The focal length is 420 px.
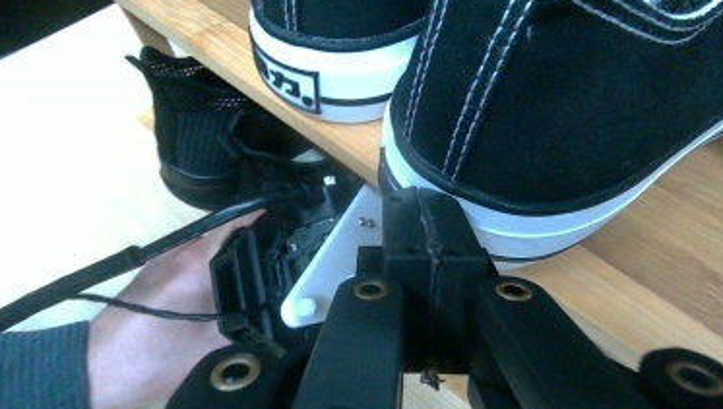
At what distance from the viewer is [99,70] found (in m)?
0.44

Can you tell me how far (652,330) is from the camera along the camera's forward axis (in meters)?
0.11

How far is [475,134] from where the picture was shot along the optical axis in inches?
3.99

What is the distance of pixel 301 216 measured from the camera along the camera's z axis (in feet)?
0.65

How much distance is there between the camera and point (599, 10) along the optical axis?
7.5 cm

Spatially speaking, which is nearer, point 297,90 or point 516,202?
point 516,202

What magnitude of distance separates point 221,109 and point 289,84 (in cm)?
16.0

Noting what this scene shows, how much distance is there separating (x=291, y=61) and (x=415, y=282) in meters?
0.08

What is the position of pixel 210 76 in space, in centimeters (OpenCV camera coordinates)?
(-9.7, -8.2, 27.4)

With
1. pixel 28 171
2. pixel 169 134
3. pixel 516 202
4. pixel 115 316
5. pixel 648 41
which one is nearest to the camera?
pixel 648 41

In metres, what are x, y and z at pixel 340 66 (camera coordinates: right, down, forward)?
(-0.006, -0.041, 0.127)

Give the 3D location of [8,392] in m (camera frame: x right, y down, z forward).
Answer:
(-0.155, 0.083, 0.189)

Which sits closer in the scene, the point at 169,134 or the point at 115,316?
the point at 115,316

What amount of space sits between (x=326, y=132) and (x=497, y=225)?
0.219 feet

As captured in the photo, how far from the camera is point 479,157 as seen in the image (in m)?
0.11

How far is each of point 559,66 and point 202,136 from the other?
0.25 m

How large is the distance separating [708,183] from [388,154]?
0.380 ft

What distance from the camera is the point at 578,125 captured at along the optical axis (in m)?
0.09

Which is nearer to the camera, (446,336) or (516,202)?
(446,336)

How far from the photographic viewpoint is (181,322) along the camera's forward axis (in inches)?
8.31

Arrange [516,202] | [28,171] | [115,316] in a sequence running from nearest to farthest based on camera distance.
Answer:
[516,202] < [115,316] < [28,171]

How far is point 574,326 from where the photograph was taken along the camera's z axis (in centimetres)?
6.2

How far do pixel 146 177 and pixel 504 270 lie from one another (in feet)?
1.11
